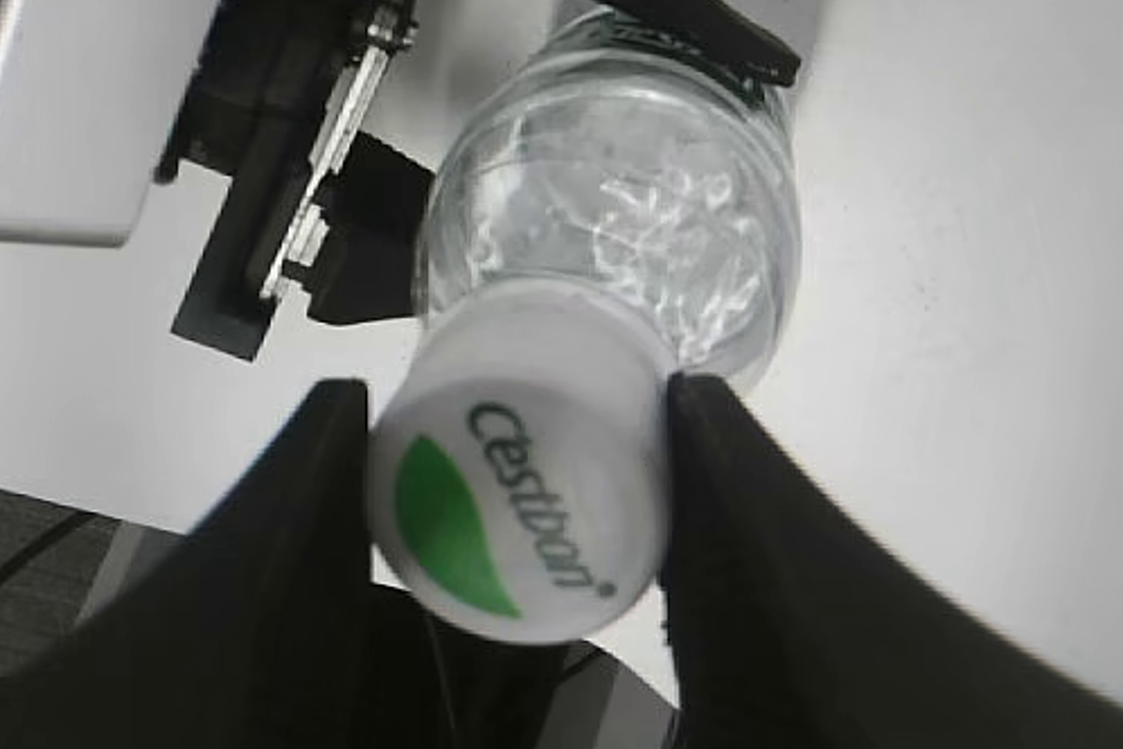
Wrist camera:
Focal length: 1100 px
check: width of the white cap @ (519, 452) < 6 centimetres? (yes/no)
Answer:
Yes
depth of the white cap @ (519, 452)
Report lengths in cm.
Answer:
10.2
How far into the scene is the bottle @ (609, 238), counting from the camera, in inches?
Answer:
5.7
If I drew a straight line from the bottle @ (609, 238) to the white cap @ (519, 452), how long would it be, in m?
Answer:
0.050
